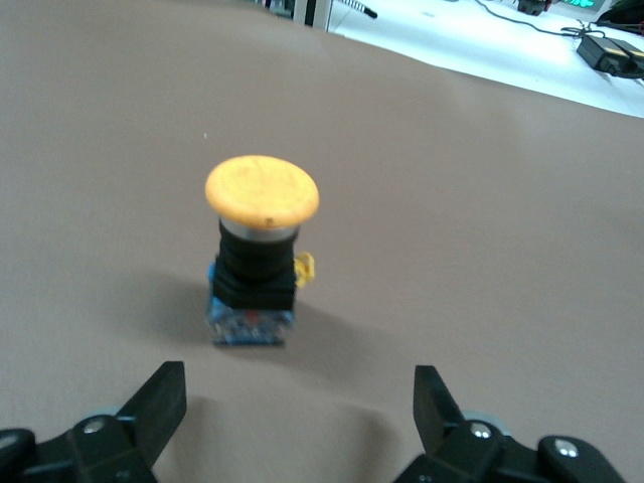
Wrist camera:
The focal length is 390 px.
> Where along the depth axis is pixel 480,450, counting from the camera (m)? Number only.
0.099
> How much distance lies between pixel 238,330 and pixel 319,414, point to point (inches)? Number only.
1.8
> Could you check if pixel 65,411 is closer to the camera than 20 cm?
yes
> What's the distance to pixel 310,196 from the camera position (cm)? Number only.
12.4
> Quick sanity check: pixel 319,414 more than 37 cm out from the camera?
no
